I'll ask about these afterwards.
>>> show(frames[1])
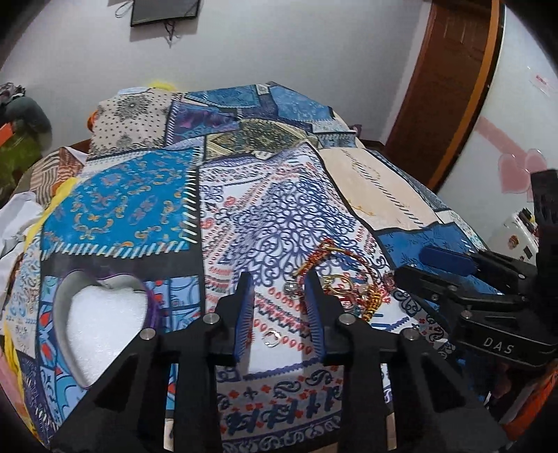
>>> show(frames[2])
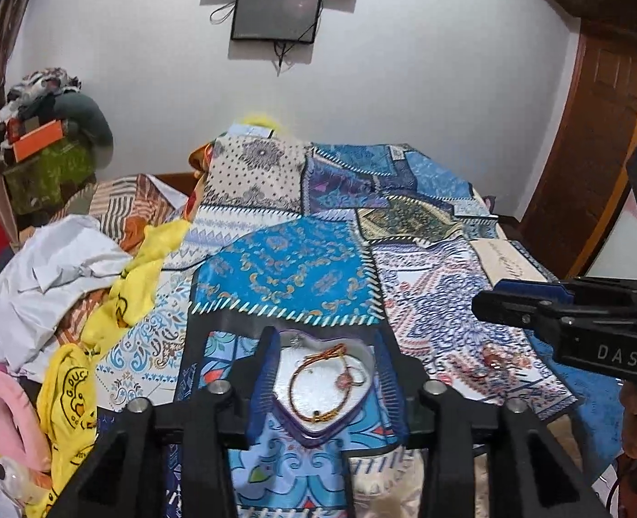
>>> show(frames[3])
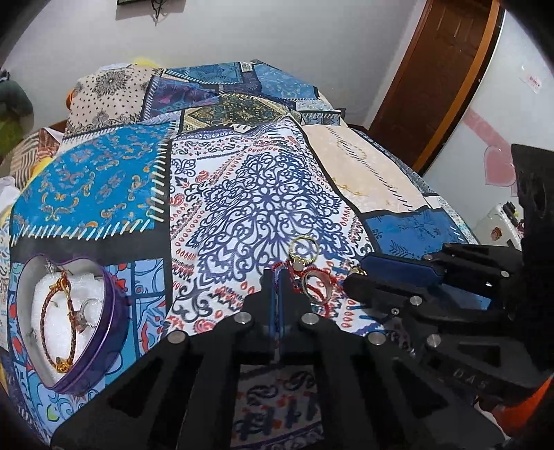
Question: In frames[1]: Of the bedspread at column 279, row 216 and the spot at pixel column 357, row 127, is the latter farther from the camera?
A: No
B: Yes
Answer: B

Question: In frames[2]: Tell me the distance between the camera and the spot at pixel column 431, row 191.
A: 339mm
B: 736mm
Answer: B

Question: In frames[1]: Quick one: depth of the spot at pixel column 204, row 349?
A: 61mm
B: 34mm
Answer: A

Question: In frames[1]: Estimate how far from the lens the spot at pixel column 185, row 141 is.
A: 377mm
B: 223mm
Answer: A

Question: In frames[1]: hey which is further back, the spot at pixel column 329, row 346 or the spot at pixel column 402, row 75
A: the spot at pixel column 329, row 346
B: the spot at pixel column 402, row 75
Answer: B

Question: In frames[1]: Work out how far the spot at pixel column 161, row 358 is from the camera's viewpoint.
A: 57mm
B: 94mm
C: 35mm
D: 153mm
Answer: A

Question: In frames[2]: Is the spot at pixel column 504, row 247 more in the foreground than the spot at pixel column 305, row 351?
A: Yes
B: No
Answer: B

